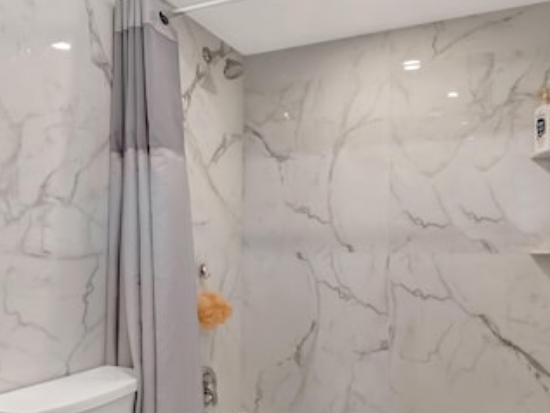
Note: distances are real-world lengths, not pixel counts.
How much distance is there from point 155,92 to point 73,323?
2.56 ft

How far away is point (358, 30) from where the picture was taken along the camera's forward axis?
2.19 metres

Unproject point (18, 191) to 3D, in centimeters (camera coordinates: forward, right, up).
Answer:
(143, -72, 3)

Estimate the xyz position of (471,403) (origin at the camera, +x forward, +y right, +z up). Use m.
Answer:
(1.88, 0.80, -0.81)

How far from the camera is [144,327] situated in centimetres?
152

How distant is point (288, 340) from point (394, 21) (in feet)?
4.79

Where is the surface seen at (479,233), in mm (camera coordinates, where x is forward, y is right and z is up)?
(1956, 835, -117)

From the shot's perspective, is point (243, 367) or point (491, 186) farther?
point (243, 367)

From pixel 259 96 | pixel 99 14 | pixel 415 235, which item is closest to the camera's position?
pixel 99 14

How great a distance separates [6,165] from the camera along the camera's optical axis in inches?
55.2

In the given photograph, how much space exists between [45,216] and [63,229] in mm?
71

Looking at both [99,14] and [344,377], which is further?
[344,377]

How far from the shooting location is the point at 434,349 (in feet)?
6.48

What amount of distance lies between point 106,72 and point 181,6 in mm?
456

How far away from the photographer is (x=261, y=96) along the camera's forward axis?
246 cm

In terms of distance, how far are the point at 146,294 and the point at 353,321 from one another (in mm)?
1003

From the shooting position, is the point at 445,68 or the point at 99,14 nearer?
the point at 99,14

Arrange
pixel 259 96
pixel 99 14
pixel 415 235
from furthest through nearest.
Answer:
pixel 259 96 → pixel 415 235 → pixel 99 14

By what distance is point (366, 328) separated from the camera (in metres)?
2.11

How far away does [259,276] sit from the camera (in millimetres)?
2366

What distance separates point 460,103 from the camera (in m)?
2.04

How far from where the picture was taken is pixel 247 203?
8.02 feet

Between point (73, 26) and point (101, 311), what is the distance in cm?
91
